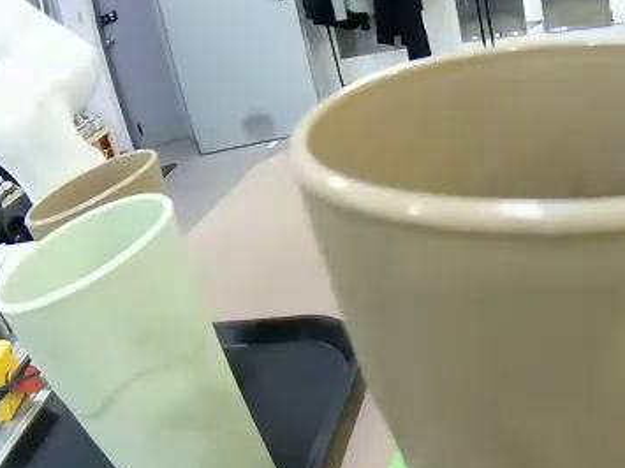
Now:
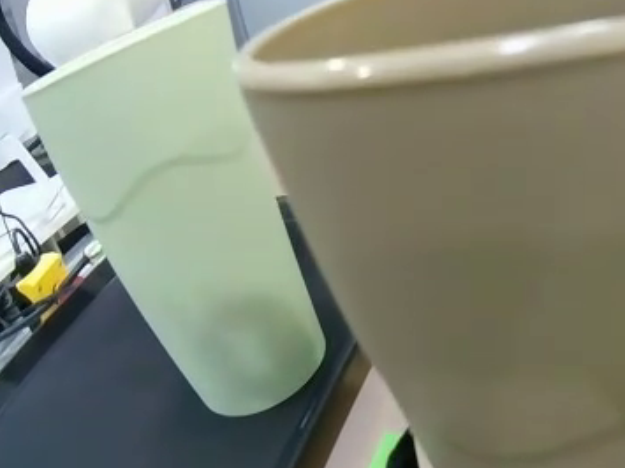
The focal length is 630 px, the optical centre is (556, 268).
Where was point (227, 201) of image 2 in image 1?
[194, 393]
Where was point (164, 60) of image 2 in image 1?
[128, 288]
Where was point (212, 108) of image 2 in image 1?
[173, 320]
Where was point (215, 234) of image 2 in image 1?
[186, 421]
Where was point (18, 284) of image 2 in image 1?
out of view
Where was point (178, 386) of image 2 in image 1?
out of view
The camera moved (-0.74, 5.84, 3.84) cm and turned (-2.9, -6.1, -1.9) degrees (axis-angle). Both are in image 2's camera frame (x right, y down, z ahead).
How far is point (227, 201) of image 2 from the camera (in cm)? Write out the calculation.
In image 1: (194, 393)
Lens distortion: too large to triangulate
Depth: about 20.2 cm
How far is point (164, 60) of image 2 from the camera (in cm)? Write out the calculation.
In image 1: (128, 288)
Lens distortion: too large to triangulate
Depth: about 16.4 cm
